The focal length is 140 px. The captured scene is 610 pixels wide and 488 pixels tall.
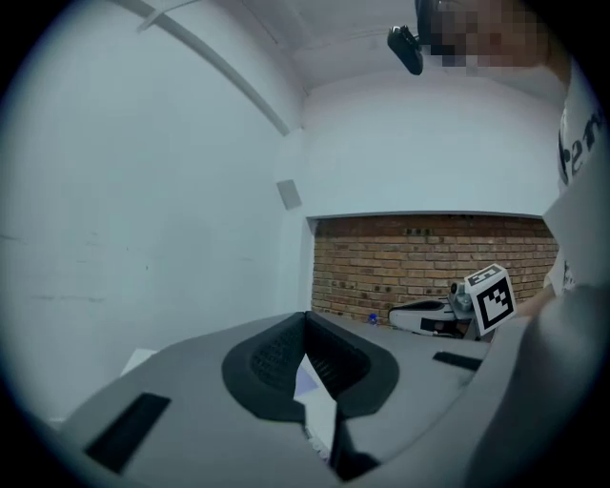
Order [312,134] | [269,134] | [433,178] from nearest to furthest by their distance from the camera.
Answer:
[433,178], [269,134], [312,134]

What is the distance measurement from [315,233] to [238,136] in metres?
0.995

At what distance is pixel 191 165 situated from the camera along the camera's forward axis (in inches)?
21.17

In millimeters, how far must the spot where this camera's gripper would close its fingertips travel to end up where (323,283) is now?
1205

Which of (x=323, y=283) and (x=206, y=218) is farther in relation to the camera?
(x=323, y=283)

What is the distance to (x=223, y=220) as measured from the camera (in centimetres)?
72.7

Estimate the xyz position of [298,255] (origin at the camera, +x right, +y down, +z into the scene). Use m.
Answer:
(-0.052, 0.104, 1.144)

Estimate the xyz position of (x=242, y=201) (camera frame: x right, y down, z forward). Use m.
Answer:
(-0.391, -0.258, 0.839)

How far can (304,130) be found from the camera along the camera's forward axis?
4.520ft

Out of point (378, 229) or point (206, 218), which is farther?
point (378, 229)

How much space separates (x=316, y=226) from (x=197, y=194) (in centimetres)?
100.8

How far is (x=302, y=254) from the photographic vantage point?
3.873ft

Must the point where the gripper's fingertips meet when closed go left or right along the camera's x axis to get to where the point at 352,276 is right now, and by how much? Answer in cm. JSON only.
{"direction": "right", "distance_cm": 38.4}

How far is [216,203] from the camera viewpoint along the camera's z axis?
68.6 cm

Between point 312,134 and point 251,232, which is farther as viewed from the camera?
point 312,134

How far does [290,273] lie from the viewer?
1.154m

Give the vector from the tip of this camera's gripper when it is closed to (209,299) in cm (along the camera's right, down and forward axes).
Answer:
(-50.4, 24.1, 52.8)

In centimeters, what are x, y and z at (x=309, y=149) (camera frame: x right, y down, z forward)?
(4.0, -95.0, 131.0)

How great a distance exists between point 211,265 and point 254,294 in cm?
36.8

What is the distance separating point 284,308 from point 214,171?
1092mm

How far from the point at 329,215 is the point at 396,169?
66.3 cm

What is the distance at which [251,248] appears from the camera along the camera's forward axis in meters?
0.909

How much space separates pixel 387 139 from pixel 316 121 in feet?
2.673

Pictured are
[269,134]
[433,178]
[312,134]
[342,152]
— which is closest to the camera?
[433,178]

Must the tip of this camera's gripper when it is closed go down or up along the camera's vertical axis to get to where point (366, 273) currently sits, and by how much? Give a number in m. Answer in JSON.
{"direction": "down", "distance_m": 0.193}

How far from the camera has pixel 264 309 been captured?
3.275 feet

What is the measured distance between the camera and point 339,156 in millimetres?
1159
